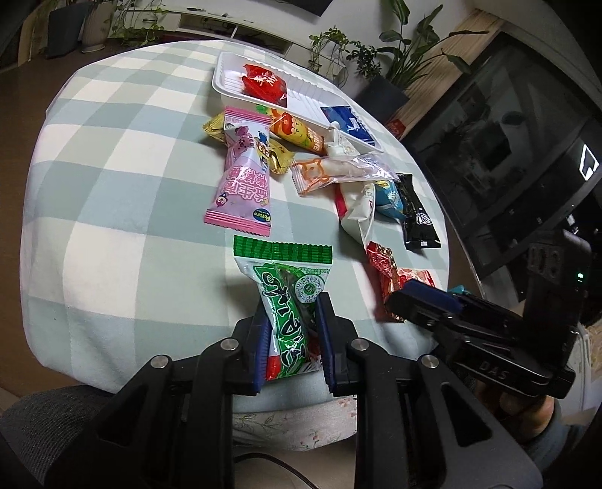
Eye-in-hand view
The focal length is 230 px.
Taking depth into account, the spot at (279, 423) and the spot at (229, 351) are 3.7 in apart.
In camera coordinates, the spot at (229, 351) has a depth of 2.9 in.
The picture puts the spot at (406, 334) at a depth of 7.7 in.
